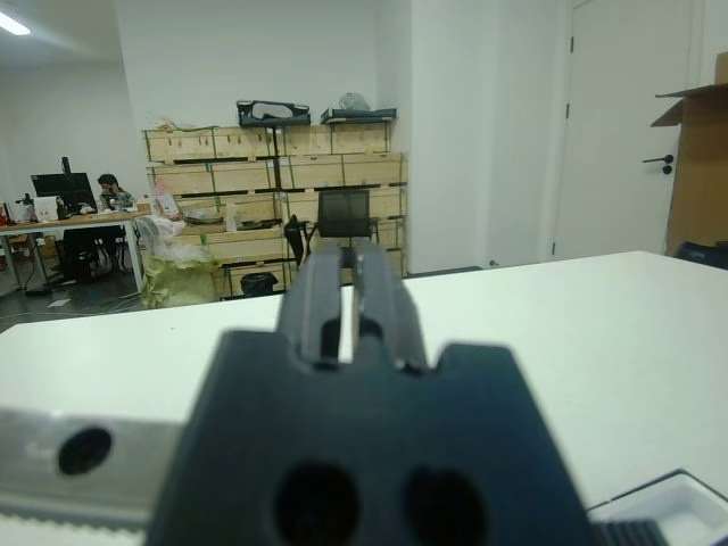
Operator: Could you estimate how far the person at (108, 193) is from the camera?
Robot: Roughly 3.16 metres.
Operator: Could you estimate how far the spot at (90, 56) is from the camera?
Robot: Roughly 3.08 metres.
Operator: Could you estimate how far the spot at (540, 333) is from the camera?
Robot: Roughly 0.46 metres.
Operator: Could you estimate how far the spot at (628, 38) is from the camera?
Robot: Roughly 2.04 metres.
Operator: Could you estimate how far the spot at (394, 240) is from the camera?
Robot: Roughly 2.99 metres.
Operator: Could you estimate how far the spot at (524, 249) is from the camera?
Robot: Roughly 2.99 metres.
